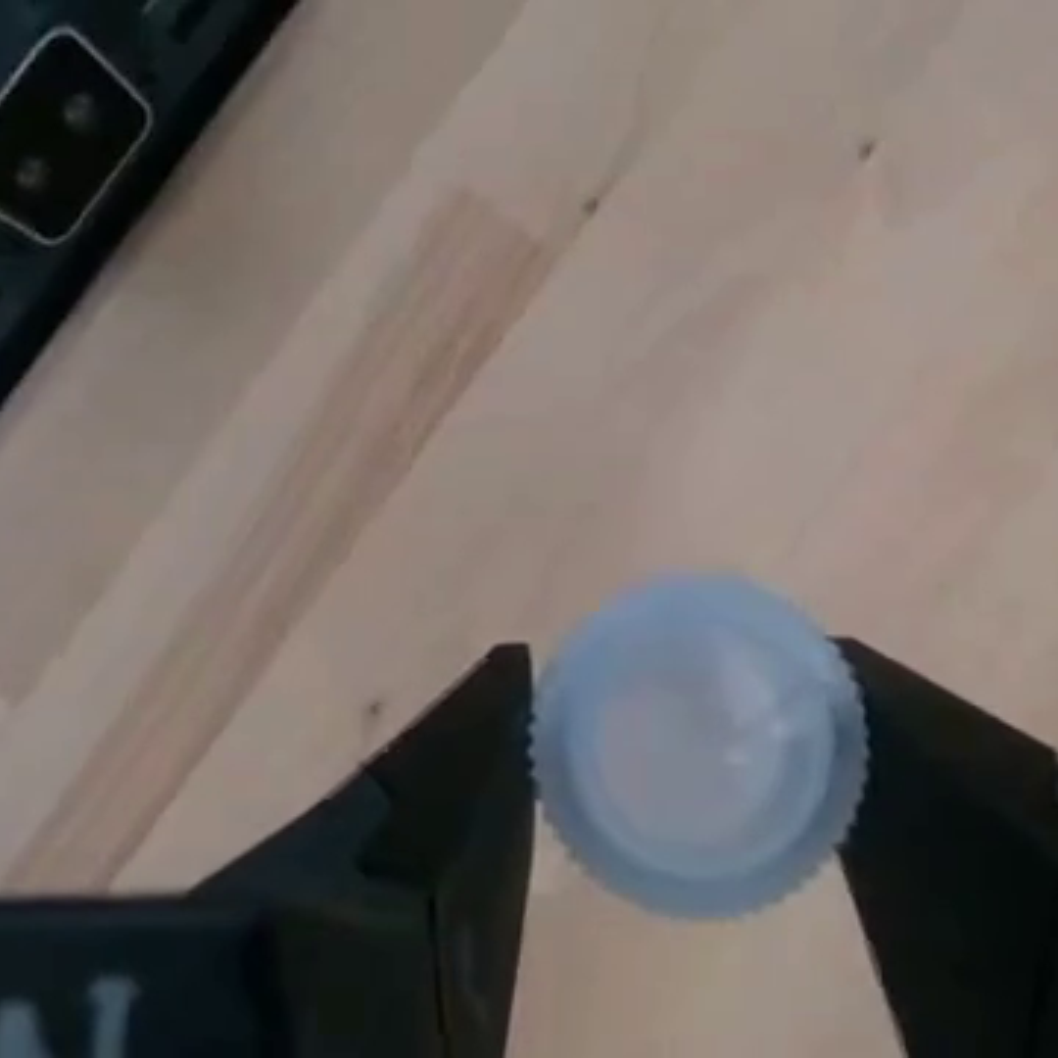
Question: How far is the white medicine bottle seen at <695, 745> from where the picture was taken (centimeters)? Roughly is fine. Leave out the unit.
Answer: 9

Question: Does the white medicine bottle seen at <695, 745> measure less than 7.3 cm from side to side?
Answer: yes

